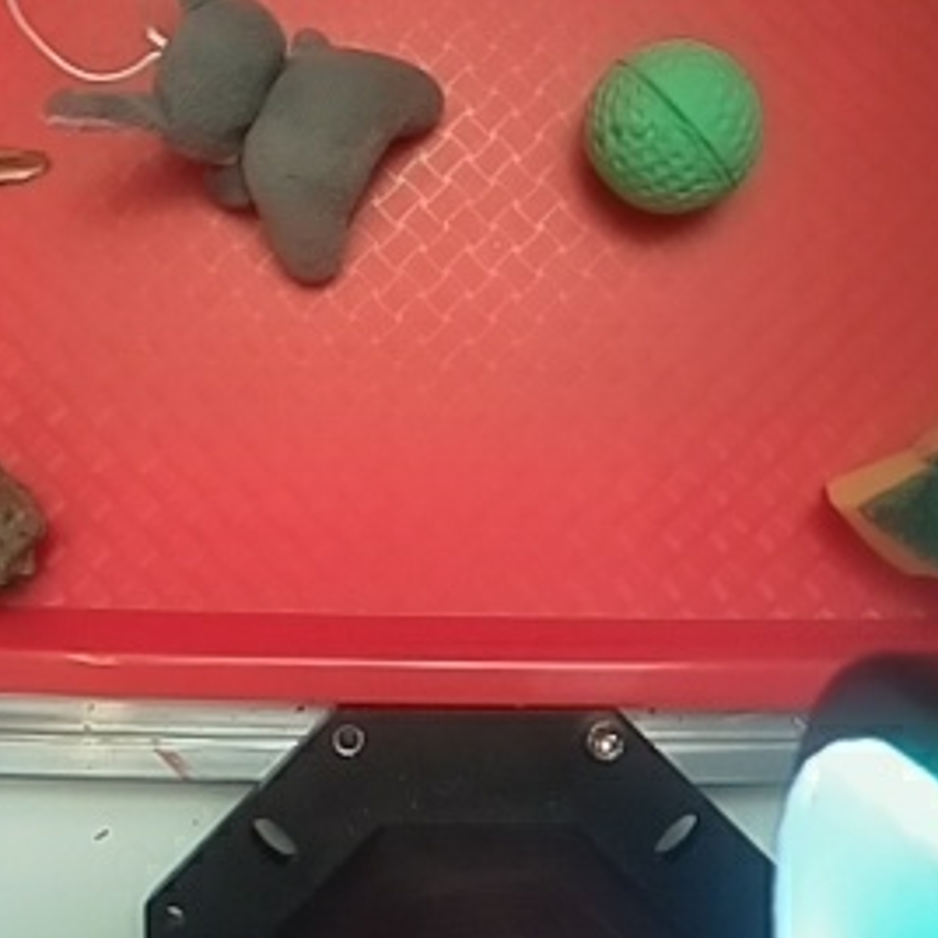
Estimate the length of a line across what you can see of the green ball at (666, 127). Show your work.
Real span ≈ 4.4 cm
Endpoints: (586, 127), (761, 127)
Span in pixels = 761 - 586 = 175 px
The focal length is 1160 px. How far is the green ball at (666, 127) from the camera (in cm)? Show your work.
Depth = focal length × real span / span in pixels = 1160 × 4.4 / 175 = 29.2 cm
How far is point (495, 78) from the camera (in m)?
0.315
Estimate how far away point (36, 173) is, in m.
0.313
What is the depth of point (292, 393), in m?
0.307
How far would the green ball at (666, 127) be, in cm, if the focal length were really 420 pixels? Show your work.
Depth = focal length × real span / span in pixels = 420 × 4.4 / 175 = 10.6 cm
